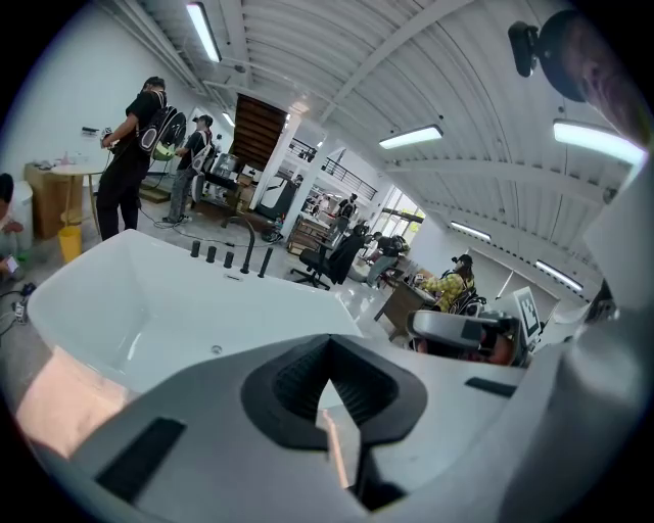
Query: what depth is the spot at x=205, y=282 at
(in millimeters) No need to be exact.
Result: 618
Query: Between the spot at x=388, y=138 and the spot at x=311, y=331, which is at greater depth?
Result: spot at x=388, y=138
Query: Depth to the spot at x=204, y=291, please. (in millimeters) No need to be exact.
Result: 582
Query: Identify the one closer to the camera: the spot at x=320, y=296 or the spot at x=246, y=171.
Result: spot at x=320, y=296
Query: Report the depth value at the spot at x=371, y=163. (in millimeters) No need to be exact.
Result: 3139
